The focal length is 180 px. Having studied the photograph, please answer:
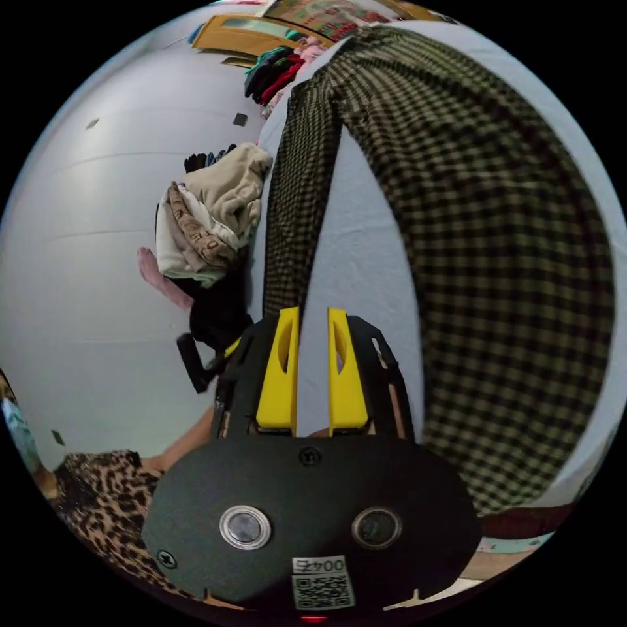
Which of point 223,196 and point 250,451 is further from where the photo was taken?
point 223,196

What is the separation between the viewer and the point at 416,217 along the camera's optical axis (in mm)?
181

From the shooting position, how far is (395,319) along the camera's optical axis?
219 mm

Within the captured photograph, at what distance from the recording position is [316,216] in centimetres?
31.9

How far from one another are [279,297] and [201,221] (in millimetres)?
513

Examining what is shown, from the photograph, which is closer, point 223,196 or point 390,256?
point 390,256

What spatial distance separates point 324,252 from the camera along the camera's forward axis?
0.321 m

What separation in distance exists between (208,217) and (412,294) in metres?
0.758

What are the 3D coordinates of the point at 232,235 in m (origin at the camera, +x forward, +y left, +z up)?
(0.612, 0.309, 0.313)

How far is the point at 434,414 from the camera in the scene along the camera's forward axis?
16.9 cm

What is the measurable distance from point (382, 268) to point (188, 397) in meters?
1.556

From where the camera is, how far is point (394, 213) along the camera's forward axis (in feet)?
0.673

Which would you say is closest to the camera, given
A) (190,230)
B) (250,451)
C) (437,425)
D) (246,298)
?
(250,451)

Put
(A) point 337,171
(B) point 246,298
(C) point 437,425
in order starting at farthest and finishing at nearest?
1. (B) point 246,298
2. (A) point 337,171
3. (C) point 437,425

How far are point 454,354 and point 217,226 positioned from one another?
0.785 metres

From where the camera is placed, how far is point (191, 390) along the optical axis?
115.3cm

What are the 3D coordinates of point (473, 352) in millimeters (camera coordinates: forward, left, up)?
(139, -159, -34)

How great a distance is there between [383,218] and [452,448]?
0.305 m

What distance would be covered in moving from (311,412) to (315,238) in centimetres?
37.3

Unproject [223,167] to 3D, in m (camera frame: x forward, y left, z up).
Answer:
(0.573, 0.391, 0.654)

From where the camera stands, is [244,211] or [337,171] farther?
[244,211]

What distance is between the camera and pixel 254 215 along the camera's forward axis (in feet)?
2.045

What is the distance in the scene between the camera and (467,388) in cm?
14.2
